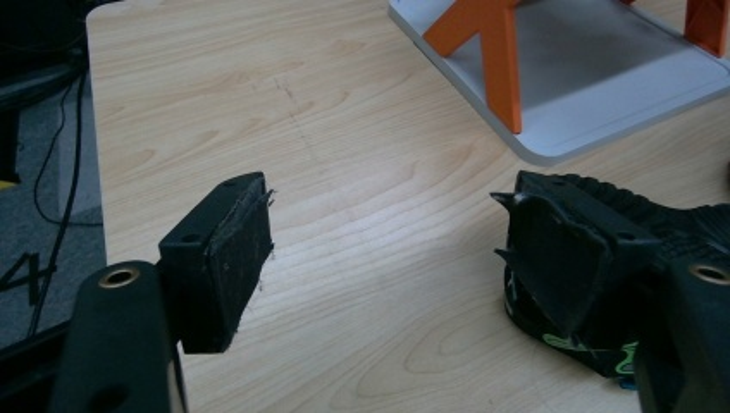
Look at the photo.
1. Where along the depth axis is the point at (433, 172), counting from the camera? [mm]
Its depth is about 284 millimeters.
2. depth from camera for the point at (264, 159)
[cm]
About 28.9 centimeters from the camera.
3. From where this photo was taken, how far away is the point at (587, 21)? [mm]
The depth is 386 millimeters.
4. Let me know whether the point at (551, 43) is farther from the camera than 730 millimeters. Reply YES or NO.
NO
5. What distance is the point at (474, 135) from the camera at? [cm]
The camera is 30.6 centimeters from the point at (474, 135).
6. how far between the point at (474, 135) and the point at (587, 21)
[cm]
Straight line: 21.2 centimeters.
